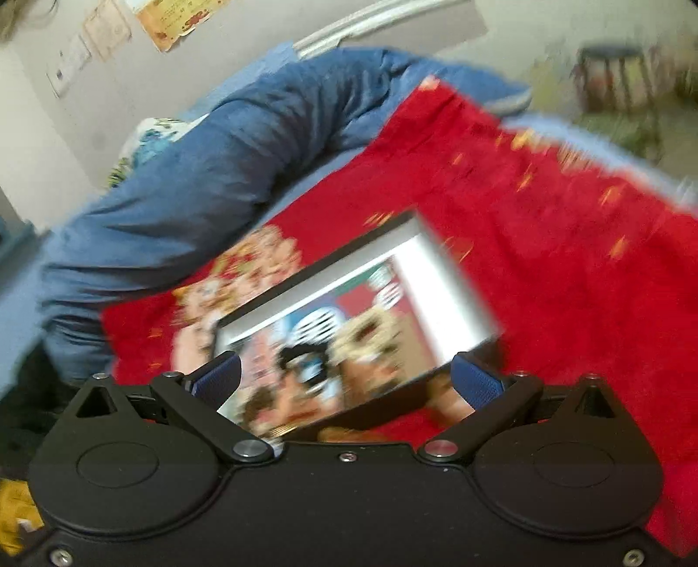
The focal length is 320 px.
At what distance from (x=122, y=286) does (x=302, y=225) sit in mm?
458

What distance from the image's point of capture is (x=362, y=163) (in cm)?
65.3

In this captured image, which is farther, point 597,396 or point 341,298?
point 341,298

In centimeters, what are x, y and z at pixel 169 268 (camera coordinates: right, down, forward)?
(-41.7, -1.9, 68.1)

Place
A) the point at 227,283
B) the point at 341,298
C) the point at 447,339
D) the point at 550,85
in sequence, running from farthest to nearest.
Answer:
the point at 550,85, the point at 227,283, the point at 341,298, the point at 447,339

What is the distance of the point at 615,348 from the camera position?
172 millimetres

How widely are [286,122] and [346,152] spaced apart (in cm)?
18.2

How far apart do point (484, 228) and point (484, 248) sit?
3.1 centimetres

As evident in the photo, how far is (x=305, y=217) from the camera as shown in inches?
24.08

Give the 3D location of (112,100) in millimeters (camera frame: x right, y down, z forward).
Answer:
(-994, -743, 950)

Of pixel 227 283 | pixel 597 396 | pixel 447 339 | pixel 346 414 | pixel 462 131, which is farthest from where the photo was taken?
pixel 227 283

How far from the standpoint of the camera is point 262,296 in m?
0.425

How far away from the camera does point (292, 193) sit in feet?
2.539

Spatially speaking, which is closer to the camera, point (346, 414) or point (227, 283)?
point (346, 414)

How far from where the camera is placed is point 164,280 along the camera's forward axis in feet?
2.254

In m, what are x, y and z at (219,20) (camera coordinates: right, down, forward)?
(-0.472, -0.940, 0.848)

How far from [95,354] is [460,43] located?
154.5 cm

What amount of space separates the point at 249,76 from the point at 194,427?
1.238 m

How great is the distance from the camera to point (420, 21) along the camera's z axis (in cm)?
89.4

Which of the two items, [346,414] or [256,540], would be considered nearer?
[256,540]

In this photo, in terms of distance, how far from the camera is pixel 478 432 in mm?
61

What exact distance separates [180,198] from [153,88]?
77.6 centimetres

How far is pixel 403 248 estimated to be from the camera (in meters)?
0.388
